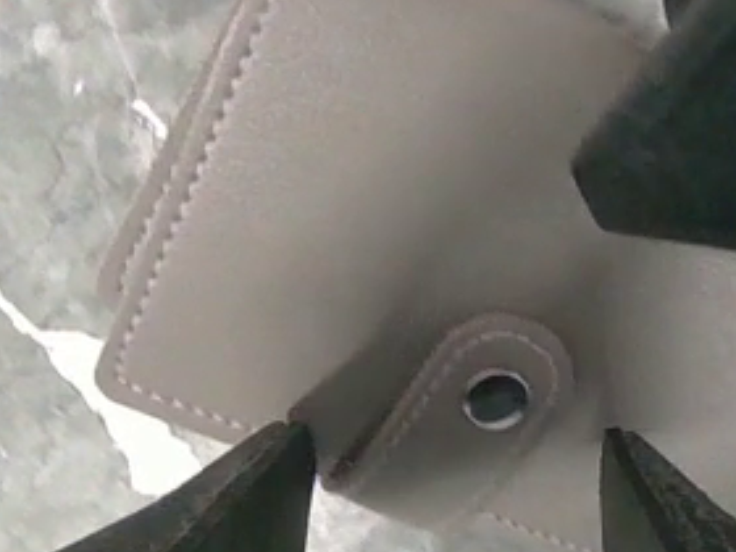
Estimate the distance between the camera and the card holder at x=364, y=140. Measure in centimeters. Digits only.

13.7

Please tell me whether pixel x=734, y=43 or pixel x=416, y=453 is farther from the camera.

pixel x=416, y=453

Can you tell how far pixel x=353, y=64 is from the camera, in centimeters? Digits only.

13.4

Is it pixel x=30, y=277 or pixel x=469, y=156 that's farther from the camera?

pixel x=30, y=277

How far is it from pixel x=469, y=156 over to the card holder at x=364, y=140, in centimeters? Digits only.

1.4

Camera-to-pixel x=303, y=477 range, in centimeters? Digits only.

14.2

What is the depth value of pixel x=119, y=93, in centimeters? Digits only.

15.5

